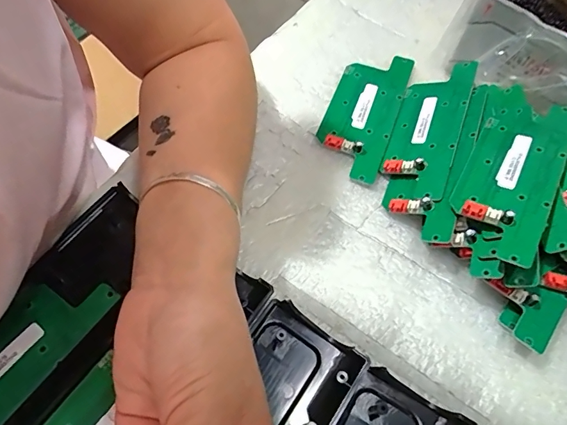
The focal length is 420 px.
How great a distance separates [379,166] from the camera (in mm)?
318

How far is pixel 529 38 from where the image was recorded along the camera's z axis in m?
0.304

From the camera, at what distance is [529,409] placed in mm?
250

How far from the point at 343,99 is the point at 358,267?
0.146 metres

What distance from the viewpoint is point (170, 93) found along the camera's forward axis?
0.263m

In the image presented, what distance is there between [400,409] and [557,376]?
102 mm

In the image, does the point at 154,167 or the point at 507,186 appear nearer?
the point at 154,167

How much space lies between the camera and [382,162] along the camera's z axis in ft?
1.037

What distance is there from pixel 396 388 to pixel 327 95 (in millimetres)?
229

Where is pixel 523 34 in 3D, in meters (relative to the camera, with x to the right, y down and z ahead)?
(0.175, -0.130, 0.310)

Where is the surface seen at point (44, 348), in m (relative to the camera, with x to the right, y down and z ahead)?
(-0.137, 0.078, 0.243)

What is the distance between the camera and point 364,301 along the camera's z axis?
27.4 cm

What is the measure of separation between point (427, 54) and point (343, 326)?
0.850ft

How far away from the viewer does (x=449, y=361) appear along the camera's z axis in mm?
260

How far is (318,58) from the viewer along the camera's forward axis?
37.4cm

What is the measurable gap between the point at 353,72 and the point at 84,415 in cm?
31.5

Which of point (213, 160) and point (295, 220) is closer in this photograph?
point (213, 160)

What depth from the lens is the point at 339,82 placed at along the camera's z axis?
359 mm

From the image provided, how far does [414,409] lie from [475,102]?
0.229 m

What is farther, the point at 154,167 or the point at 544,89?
the point at 544,89

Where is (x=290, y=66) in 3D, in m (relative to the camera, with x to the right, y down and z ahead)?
(0.006, -0.127, 0.367)

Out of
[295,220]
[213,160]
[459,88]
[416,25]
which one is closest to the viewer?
[213,160]

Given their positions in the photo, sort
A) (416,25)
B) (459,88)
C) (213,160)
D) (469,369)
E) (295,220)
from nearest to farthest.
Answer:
(213,160) < (469,369) < (295,220) < (459,88) < (416,25)
